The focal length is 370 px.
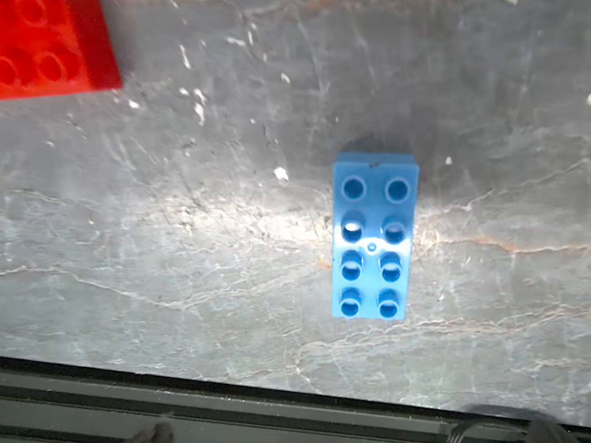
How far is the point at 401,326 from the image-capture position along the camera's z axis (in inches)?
6.89

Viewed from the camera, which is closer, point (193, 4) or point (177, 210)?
point (193, 4)

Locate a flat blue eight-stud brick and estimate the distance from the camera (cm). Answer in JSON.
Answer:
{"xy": [373, 235], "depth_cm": 13.9}

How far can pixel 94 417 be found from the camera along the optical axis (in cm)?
22.6

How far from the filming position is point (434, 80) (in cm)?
13.5

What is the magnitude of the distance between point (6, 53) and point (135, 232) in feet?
0.24

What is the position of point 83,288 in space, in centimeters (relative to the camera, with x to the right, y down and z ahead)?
(-10.1, 3.1, 19.7)

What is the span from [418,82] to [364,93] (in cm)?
2.1

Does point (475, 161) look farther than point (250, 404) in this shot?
No

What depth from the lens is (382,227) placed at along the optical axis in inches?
5.40

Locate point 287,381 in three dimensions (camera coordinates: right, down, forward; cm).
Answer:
(-0.3, 8.1, 19.8)

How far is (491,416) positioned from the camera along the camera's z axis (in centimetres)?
18.6

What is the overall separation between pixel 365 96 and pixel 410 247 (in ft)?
0.19

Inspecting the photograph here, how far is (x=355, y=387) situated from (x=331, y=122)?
0.13m

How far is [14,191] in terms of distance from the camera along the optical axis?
0.18 m

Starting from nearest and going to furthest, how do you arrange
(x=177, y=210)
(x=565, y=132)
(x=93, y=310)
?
(x=565, y=132) < (x=177, y=210) < (x=93, y=310)

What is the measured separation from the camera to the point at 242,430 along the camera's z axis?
0.21 metres

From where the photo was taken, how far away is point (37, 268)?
0.645 feet
